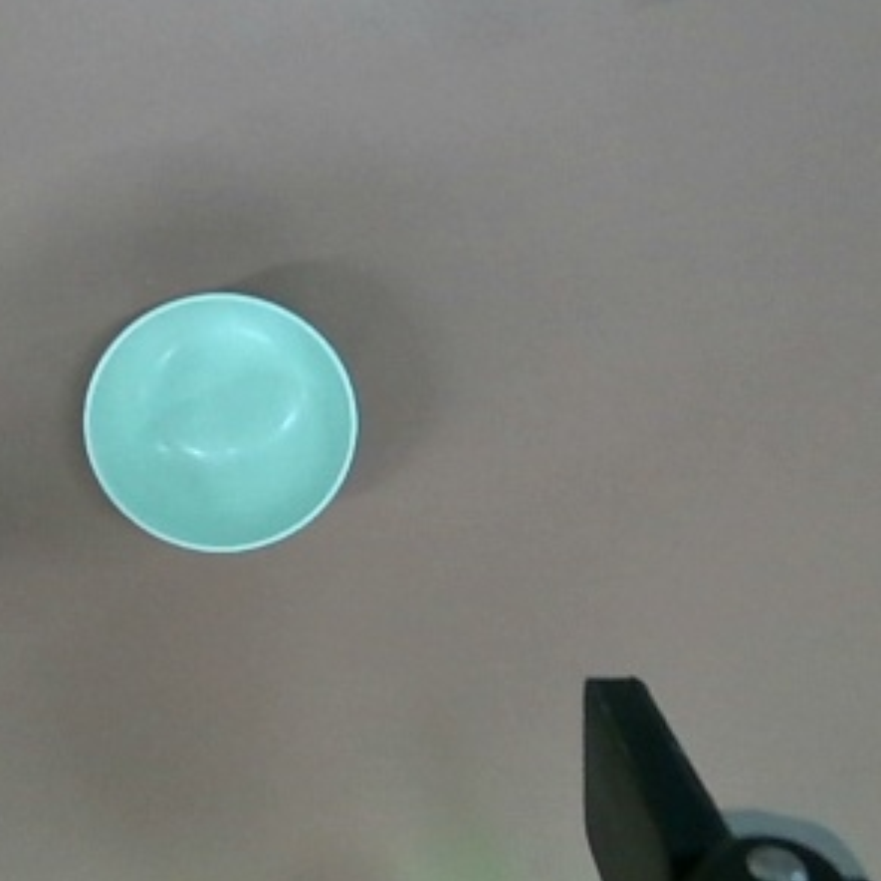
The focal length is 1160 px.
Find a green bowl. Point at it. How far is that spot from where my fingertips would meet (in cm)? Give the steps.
Where the fingertips would meet: pixel (245, 703), depth ≈ 16.4 cm
Green bowl: pixel (216, 419), depth ≈ 61.4 cm
Ahead = object depth − fingertip depth = 61.4 − 16.4 = 45.0 cm
Right of the fingertips ≈ -4.5 cm
Down from the fingertips ≈ 1.3 cm
Distance = √(ahead² + right² + down²) = √(45.0² + (-4.5)² + 1.3²) = 45.2 cm
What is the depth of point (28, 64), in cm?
57.6
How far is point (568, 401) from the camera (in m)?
0.62
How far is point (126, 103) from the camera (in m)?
0.58
